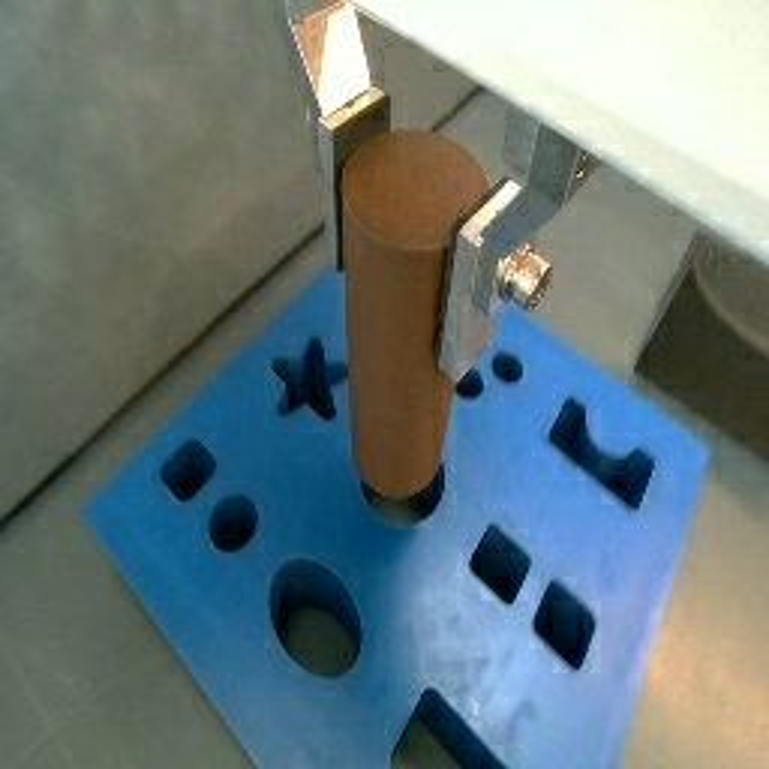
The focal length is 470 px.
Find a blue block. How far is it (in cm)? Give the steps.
Pixel: (518, 620)
Edges: (134, 462), (660, 621)
Span in the image = √((660 − 134)² + (621 − 462)²) = 550 px
Physical span ≈ 24.9 cm
Depth = focal length × physical span ÷ span in the image = 470 × 24.9 ÷ 550 = 21.3 cm
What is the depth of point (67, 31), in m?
0.28
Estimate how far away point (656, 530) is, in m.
0.22
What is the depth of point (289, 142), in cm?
37.5
